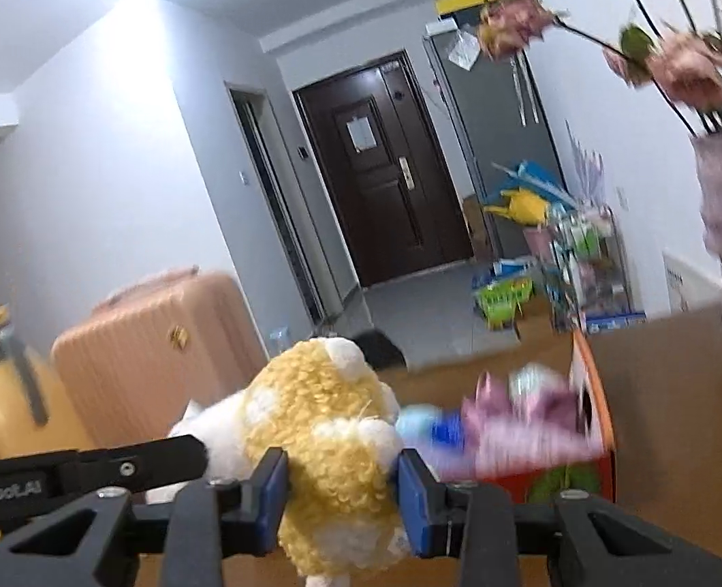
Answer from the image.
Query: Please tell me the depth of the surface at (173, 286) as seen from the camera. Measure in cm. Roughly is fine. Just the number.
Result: 65
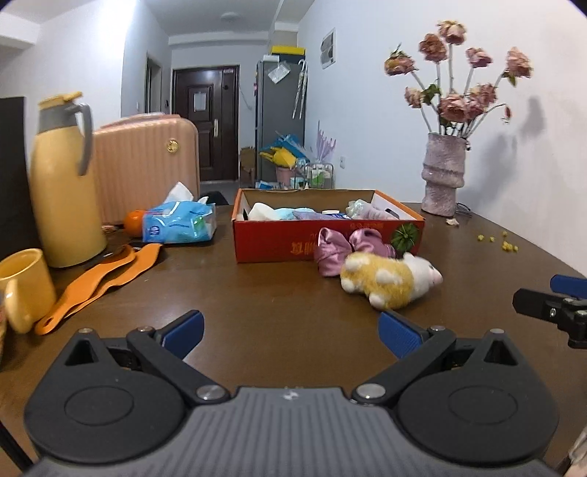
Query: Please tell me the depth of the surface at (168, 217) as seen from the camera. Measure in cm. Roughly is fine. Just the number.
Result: 46
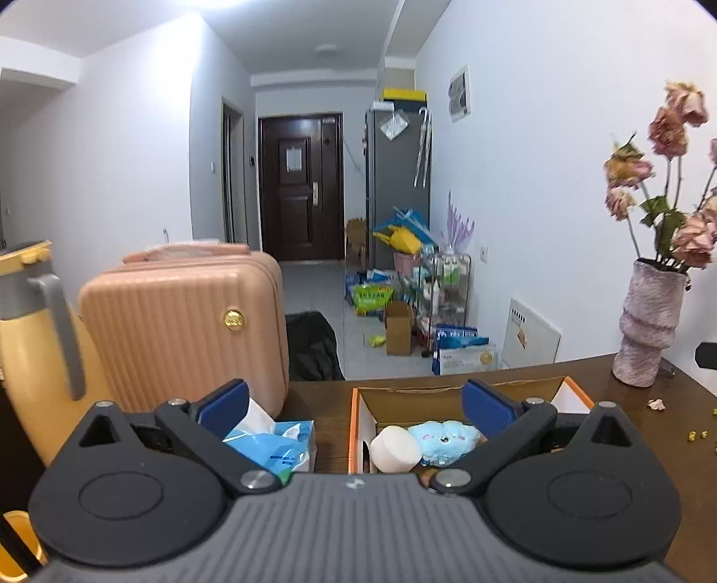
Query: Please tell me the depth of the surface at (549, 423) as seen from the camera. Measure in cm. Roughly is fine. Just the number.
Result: 8
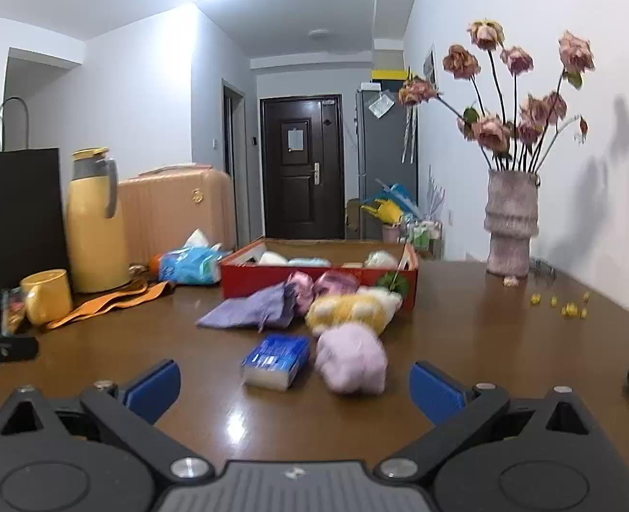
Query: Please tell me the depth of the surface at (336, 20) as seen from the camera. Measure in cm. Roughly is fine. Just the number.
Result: 328
